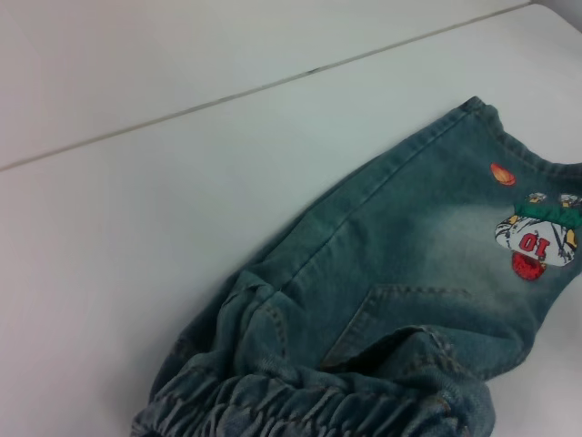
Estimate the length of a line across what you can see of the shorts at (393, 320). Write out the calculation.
Physical span ≈ 17.6 cm
Opposite edges: (267, 244), (491, 379)
Span in the image = sqrt((491 - 267)^2 + (379 - 244)^2) = 262 px
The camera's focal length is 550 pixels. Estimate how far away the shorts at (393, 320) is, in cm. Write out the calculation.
Depth = focal length * physical span / span in the image = 550 * 17.6 / 262 = 36.9 cm
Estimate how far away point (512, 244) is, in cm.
44.5
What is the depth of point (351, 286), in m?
0.382
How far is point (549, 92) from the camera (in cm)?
65.2
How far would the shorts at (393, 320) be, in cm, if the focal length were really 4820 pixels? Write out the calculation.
Depth = focal length * physical span / span in the image = 4820 * 17.6 / 262 = 323.8 cm
